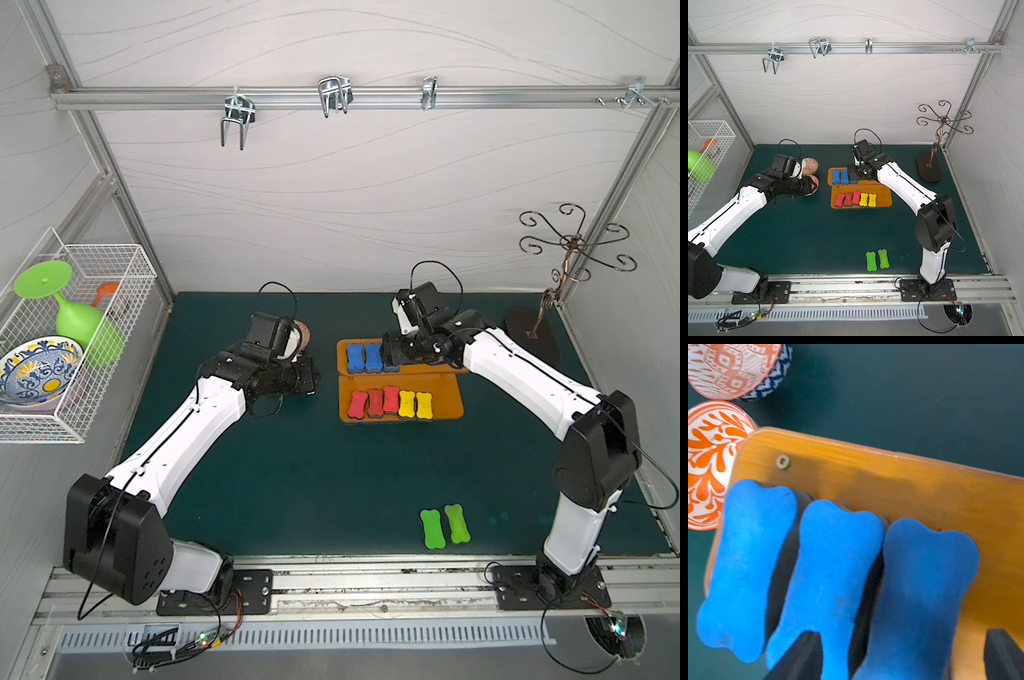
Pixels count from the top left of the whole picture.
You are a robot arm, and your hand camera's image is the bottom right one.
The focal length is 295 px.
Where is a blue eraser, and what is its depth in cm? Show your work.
Pixel: (916, 613)
Endpoints: (872, 621), (953, 640)
Apparent size = sqrt((953 - 872)**2 + (640 - 621)**2) = 83 px
Real size ~ 2.9 cm
Depth = focal length * real size / apparent size = 295 * 2.9 / 83 = 10.3 cm
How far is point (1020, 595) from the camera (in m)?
0.123
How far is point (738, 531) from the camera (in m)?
0.129
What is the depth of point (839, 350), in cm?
33.2
